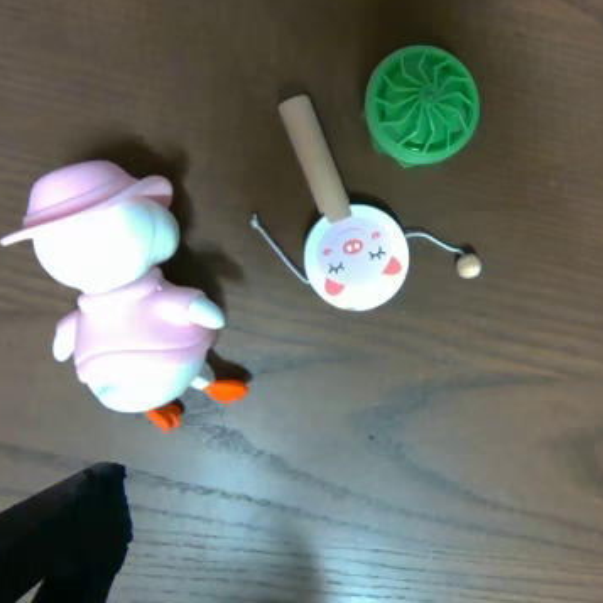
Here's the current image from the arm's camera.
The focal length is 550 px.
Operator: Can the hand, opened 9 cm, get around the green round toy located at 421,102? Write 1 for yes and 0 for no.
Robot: 1
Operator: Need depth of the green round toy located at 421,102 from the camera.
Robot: 0.239 m
